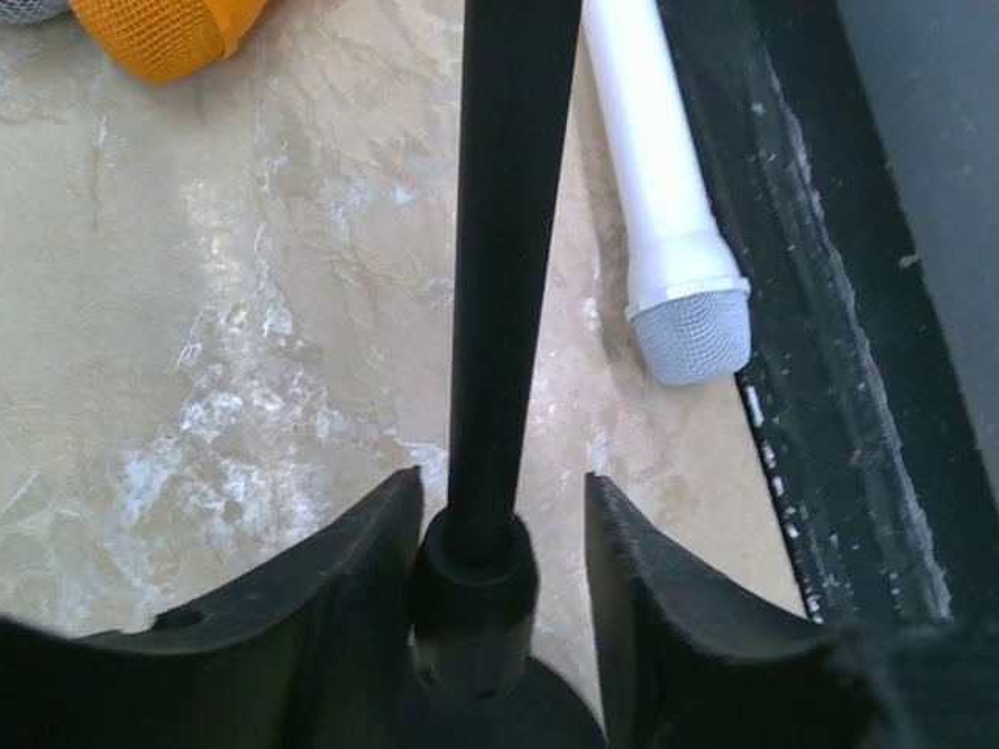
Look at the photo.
Query: On a mirror-reversed display of this view, which side of the white microphone near (687, 312) would the orange microphone near (163, 38) show up on, right or left?
Result: right
Query: Sweeping the white microphone near (687, 312) away from the orange microphone near (163, 38) means moving it which way in the image, left or right?
Result: right
